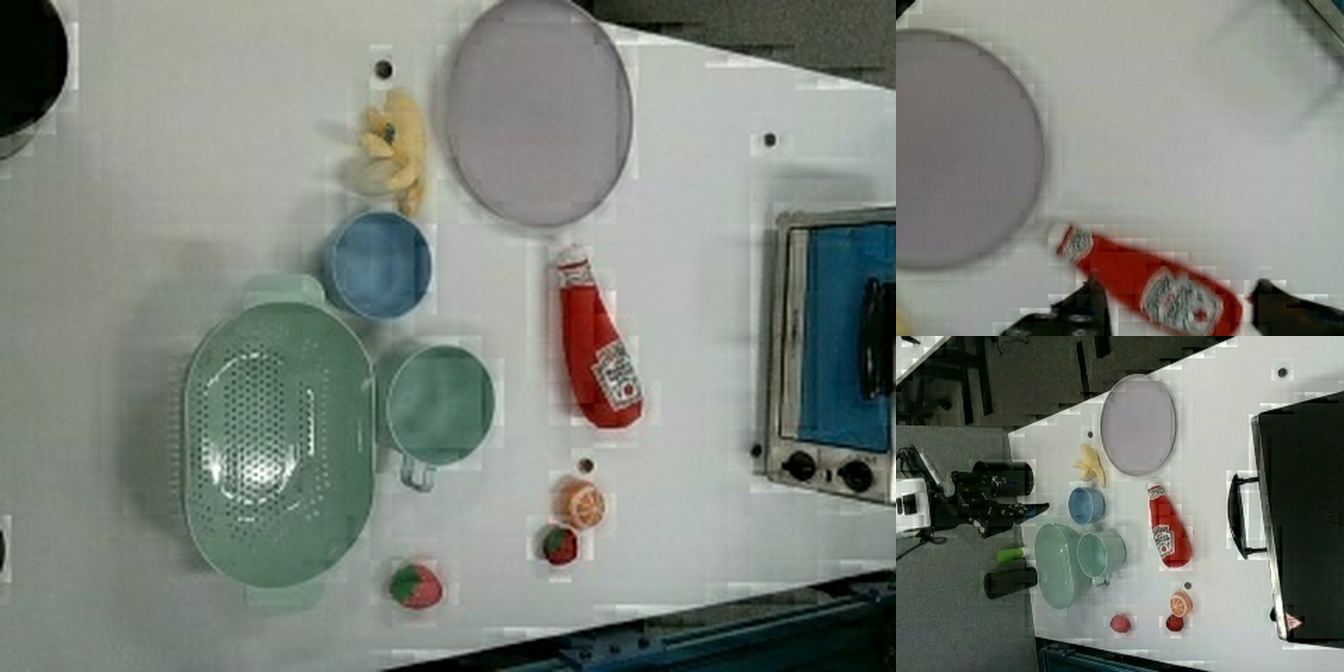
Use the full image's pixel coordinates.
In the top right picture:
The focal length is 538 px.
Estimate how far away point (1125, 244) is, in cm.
54.2
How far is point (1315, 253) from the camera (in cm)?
54.9
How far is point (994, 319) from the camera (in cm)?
53.2
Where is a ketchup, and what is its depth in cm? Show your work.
Location: (1148, 284)
Endpoints: (1063, 241), (1235, 328)
Size in pixels = √((1235 - 1063)² + (328 - 241)²) = 193 px
Actual size ≈ 18.2 cm
Depth = focal length · actual size / size in pixels = 538 · 18.2 / 193 = 50.7 cm
